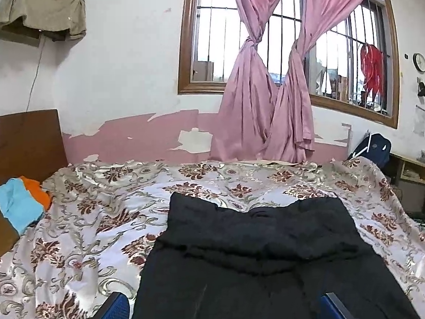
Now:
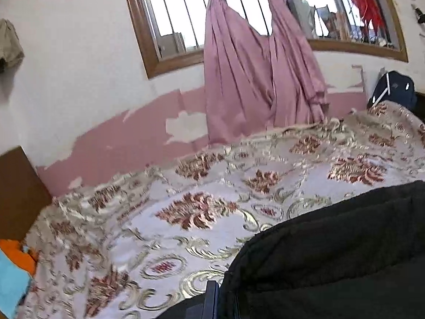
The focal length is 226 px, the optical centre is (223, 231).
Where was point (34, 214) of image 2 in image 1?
[53, 170]
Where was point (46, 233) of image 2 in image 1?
[60, 186]
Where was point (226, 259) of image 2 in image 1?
hidden
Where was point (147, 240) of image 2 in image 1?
[155, 198]
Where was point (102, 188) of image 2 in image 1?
[117, 166]
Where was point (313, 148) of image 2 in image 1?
[285, 178]
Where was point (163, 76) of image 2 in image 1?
[189, 95]
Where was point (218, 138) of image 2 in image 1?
[216, 156]
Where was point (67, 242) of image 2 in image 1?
[80, 196]
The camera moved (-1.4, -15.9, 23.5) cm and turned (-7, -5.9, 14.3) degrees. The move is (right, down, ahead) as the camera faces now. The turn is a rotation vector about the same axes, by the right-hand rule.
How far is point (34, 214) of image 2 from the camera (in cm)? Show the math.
Match in image 1: (53, 170)
Lens distortion: too large to triangulate
Depth by eye: about 89.5 cm
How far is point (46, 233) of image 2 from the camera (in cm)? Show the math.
Match in image 1: (60, 186)
Lens distortion: too large to triangulate
Depth by eye: about 80.0 cm
